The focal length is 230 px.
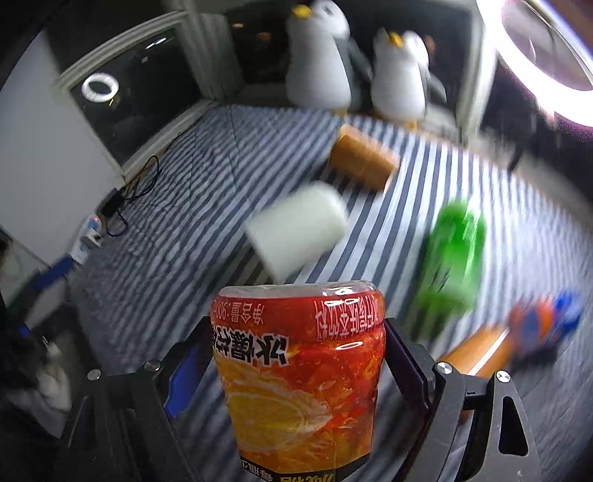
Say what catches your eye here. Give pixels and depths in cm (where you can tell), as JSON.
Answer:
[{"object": "blue-capped bottle", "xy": [545, 326]}, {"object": "orange-red printed cup", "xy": [297, 371], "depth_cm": 7.7}]

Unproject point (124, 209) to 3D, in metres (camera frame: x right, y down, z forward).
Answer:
(-0.387, -0.106, 0.394)

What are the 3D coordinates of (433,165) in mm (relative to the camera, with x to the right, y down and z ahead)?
(225, -152, 311)

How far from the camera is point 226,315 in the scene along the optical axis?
0.09m

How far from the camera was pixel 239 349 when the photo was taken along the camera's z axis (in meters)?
0.08

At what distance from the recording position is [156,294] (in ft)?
0.90

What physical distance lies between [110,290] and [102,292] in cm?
2.7

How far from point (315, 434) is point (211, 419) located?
0.19 meters

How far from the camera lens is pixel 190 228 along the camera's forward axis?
0.32 meters

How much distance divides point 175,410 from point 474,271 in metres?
0.25

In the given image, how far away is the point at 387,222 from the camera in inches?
10.73

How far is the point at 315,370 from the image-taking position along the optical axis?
0.08 metres

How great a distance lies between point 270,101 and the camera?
512 millimetres

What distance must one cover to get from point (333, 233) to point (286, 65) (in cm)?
45.5

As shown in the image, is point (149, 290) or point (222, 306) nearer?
point (222, 306)

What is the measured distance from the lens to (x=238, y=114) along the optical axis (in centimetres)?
47.1

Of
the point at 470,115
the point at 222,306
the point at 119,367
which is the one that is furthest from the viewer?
the point at 470,115

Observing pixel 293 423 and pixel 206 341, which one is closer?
pixel 293 423
